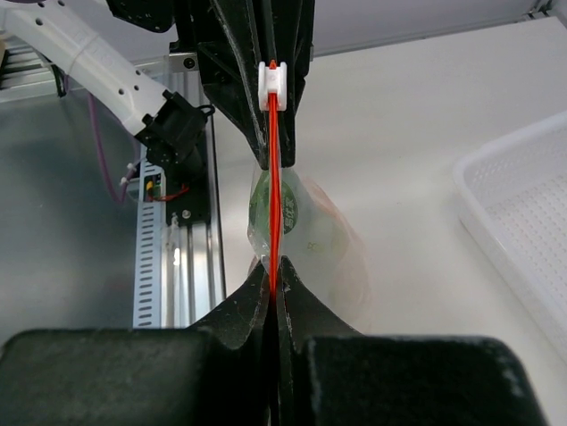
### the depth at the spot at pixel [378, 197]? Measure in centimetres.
Approx. 54.3 cm

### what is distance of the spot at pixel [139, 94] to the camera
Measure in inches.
Approx. 17.3 in

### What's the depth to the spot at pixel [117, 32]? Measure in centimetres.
Approx. 67.5 cm

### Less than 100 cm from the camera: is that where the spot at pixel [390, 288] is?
Yes

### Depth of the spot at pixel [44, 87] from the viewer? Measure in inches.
Approx. 28.5 in

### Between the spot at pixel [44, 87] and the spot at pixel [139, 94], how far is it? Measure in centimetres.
Approx. 44.1 cm

